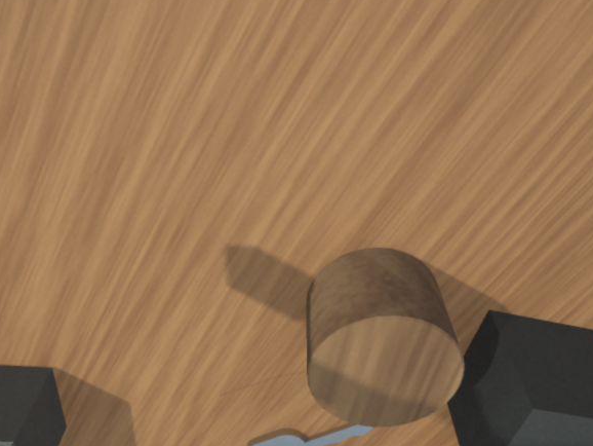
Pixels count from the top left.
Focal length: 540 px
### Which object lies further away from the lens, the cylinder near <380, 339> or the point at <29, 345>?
point at <29, 345>

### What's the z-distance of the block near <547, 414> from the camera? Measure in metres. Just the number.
0.128

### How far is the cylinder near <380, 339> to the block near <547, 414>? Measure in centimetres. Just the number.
4.5

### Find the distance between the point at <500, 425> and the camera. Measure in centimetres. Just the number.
13.9

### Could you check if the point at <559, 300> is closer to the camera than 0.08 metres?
no

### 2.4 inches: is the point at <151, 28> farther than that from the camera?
yes

